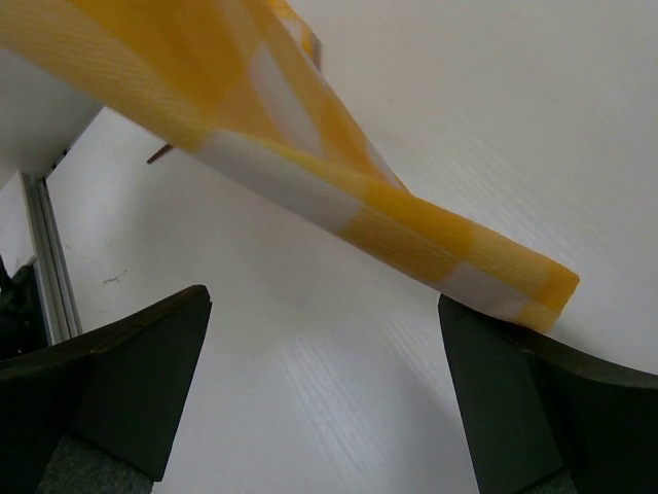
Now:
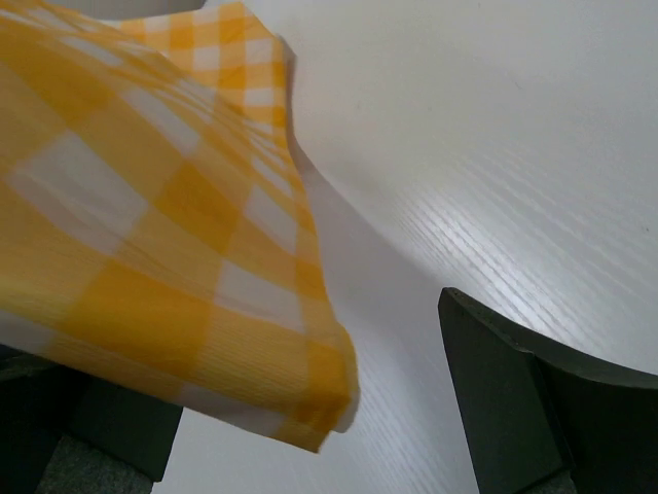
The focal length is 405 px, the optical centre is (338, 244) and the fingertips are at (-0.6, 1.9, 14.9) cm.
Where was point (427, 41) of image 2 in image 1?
[464, 47]
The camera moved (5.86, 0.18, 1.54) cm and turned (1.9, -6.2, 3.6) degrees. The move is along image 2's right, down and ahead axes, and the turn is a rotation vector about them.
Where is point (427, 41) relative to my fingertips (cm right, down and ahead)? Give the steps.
Match in image 1: (464, 47)
Lens distortion: small
With the camera's turn undone = (464, 47) rotated by (-1.9, 6.2, -3.6) degrees = (499, 47)
Shift in x = 499 - 427 = 72 px
Pixels from centre = 499 - 338 = 161 px
Depth = (focal length · move right - pixels from centre · move ahead) / shift = (405 · 5.86 - 161 · 1.54) / 72 = (2373.3 - 247.94) / 72 = 2125.36 / 72 = 29.5 cm
Right of the camera = (x - centre x) · depth / focal length = (427 - 338) · 29.5 / 405 = 6.5 cm
Down from the camera = (y - centre y) · depth / focal length = (41 - 244) · 29.5 / 405 = -14.8 cm
From the fingertips = (right, down, depth) - fingertips = (6.5, -14.8, 29.5) - (-0.6, 1.9, 14.9) = (7.1, -16.7, 14.6) cm
Between the fingers? no
